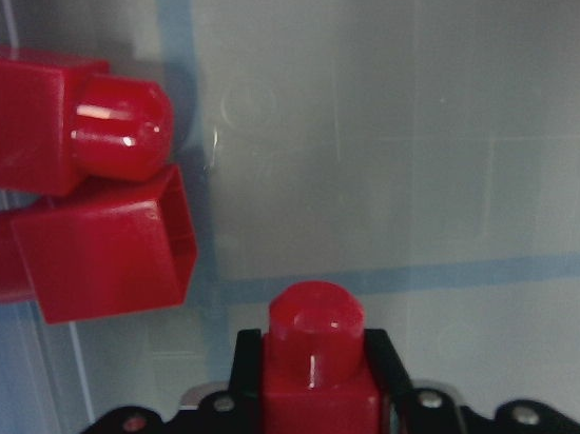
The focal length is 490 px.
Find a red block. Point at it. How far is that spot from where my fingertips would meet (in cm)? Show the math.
Where the fingertips would meet: pixel (311, 359), depth: about 16.0 cm
Red block: pixel (108, 250), depth: about 12.0 cm
Forward = object depth - fingertip depth = 12.0 - 16.0 = -4.0 cm
Right of the fingertips: about -5.3 cm
Down from the fingertips: about -4.1 cm
Total distance = sqrt(forward^2 + right^2 + down^2) = sqrt((-4.0)^2 + (-5.3)^2 + (-4.1)^2) = 7.8 cm
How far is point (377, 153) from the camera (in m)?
0.156
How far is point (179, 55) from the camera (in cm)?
14.4
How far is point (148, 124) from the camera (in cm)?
12.1
